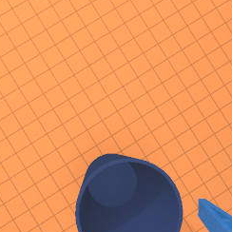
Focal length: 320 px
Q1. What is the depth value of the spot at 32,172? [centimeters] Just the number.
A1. 34

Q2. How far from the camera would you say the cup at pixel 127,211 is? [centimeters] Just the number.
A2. 34

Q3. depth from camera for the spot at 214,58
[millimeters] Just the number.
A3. 369

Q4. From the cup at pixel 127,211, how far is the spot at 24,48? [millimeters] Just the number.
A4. 206

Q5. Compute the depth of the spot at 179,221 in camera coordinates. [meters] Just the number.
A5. 0.27

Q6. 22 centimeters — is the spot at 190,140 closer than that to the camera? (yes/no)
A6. No.

